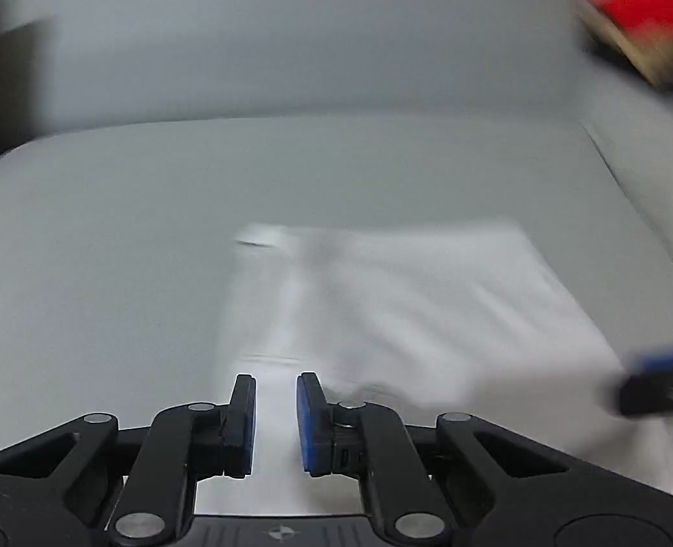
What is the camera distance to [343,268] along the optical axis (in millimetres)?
328

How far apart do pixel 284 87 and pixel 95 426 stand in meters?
0.562

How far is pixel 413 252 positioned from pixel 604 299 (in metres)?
0.148

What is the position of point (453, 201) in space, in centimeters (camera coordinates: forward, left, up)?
(40.3, -10.2, 6.2)

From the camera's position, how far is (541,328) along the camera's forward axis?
282 millimetres

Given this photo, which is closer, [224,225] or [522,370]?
[522,370]

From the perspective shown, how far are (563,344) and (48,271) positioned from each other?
0.369m

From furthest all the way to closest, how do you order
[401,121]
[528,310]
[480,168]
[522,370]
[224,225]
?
[401,121] → [480,168] → [224,225] → [528,310] → [522,370]

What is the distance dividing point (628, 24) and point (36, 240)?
774 mm

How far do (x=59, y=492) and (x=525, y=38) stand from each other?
2.274 feet

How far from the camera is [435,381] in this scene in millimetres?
246

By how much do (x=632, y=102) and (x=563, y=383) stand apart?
1.612 feet

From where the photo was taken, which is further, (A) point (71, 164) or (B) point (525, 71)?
(B) point (525, 71)

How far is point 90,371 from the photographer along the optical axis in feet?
0.811

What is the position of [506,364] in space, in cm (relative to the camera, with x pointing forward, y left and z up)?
(25.7, -9.8, -5.1)

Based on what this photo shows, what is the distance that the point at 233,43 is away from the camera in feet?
1.820

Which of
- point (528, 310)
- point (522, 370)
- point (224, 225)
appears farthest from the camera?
point (224, 225)

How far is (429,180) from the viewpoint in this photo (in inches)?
16.88

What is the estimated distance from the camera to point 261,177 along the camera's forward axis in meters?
0.427

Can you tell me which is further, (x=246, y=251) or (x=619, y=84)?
(x=619, y=84)

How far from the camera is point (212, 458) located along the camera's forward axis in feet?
0.304

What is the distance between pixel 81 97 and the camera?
1.848 feet

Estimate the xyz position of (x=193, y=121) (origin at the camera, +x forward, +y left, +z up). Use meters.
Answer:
(0.535, 0.169, 0.183)
